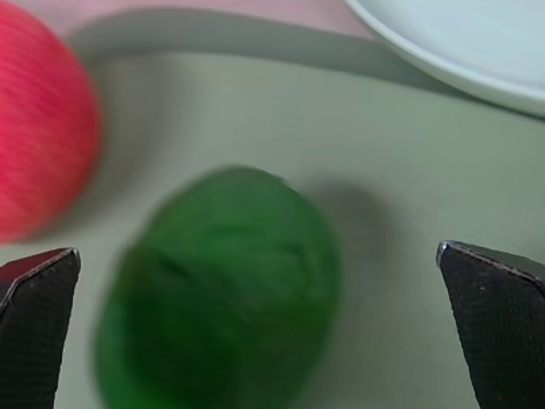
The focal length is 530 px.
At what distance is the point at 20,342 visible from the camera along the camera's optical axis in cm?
6.9

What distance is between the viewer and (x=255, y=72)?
0.187m

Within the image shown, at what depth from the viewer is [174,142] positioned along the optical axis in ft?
0.596

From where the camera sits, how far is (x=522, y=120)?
16.1 cm

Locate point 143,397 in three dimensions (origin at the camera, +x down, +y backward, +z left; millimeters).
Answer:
(39, -105, 26)

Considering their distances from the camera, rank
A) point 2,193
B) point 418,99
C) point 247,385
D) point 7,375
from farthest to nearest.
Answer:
point 418,99 → point 2,193 → point 247,385 → point 7,375

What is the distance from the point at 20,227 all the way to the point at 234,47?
0.321 feet

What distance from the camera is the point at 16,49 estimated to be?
13.8cm

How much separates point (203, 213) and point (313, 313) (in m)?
0.032

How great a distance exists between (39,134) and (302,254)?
0.082 metres

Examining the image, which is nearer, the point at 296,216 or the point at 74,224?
the point at 296,216

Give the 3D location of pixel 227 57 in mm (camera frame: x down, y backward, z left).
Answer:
(-53, -192, 17)

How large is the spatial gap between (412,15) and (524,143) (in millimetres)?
54

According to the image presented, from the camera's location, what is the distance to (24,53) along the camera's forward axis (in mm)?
140

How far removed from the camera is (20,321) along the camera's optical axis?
69 millimetres

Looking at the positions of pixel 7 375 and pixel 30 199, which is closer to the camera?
pixel 7 375

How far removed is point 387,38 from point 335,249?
0.074 m

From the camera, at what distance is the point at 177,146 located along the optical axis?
18.1cm

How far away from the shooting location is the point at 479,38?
0.565 feet

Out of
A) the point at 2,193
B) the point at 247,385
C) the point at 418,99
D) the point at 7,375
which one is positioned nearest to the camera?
the point at 7,375

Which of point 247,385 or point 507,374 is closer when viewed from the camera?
point 507,374

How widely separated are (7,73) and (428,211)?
0.394 ft

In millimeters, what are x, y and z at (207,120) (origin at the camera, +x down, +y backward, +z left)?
(-29, -183, 23)
